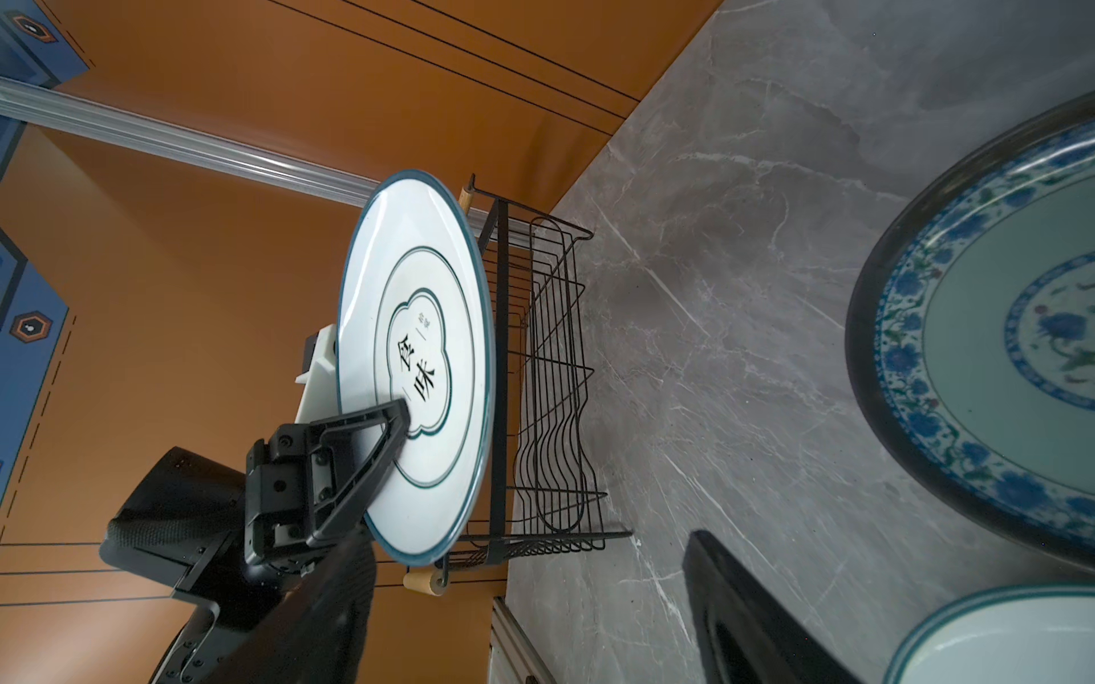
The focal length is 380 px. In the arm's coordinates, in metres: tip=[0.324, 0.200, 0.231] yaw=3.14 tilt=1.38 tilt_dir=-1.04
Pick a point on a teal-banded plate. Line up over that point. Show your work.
Teal-banded plate: at (416, 331)
Where the gripper would land: (1009, 556)
Gap right in the image ≈ -0.085 m
Gap up in the image ≈ 0.099 m
Image right, in the arm's axes = (cos(yaw), sin(yaw)) = (cos(3.14), sin(3.14)) = (-1.000, 0.002)
Image up, in the arm's axes = (-sin(yaw), cos(yaw)) = (-0.002, -1.000)
Move = gap right × image right + gap up × image up = -0.085 × (-1.000, 0.002) + 0.099 × (-0.002, -1.000) = (0.085, -0.099) m
Target = tip + move = (0.324, 0.200) + (0.085, -0.099) = (0.409, 0.101) m
Distance to move = √(0.085² + (-0.099)²) = 0.130 m
Lined up before the move (within 0.02 m)? 0.130 ≥ 0.02, so no
